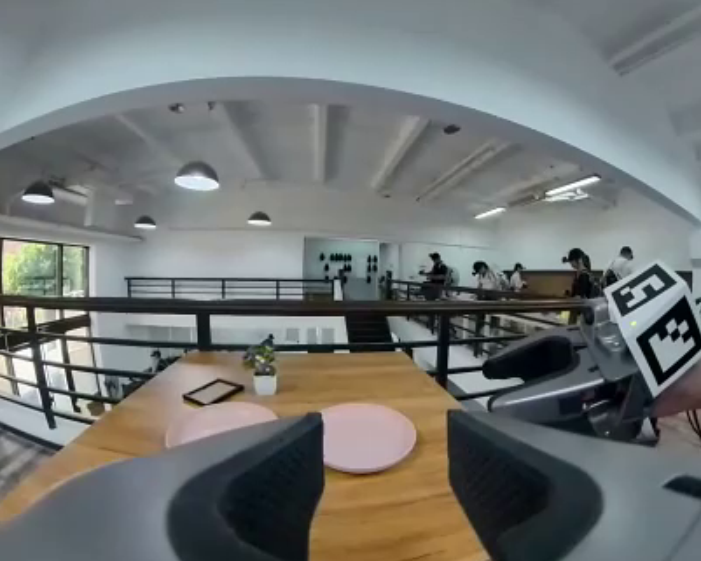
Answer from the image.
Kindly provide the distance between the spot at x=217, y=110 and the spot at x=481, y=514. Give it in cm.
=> about 430 cm
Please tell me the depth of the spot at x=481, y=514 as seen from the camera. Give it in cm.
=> about 6 cm
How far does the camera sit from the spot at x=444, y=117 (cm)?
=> about 142 cm
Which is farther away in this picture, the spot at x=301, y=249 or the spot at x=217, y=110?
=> the spot at x=301, y=249
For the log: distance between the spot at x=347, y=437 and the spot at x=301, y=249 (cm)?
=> about 612 cm
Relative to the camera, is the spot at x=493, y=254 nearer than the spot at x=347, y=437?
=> no
